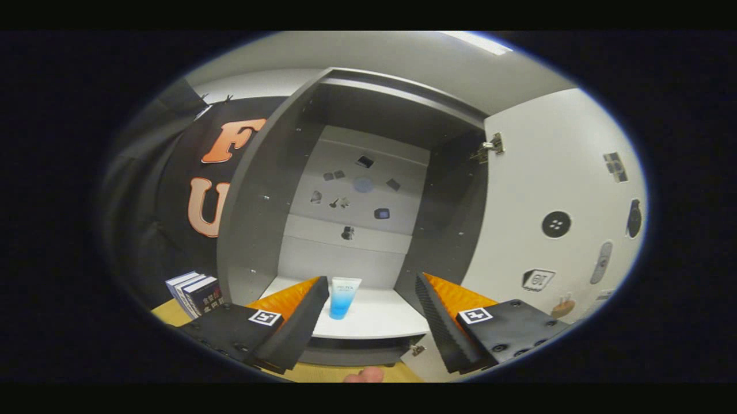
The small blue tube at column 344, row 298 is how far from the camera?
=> 33.7 centimetres
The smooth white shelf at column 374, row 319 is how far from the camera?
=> 39.2 centimetres
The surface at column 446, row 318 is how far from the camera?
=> 7.8 centimetres
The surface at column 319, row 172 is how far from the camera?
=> 55.0 centimetres
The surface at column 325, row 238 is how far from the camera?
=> 54.7 centimetres
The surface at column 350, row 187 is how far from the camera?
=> 57.5 centimetres
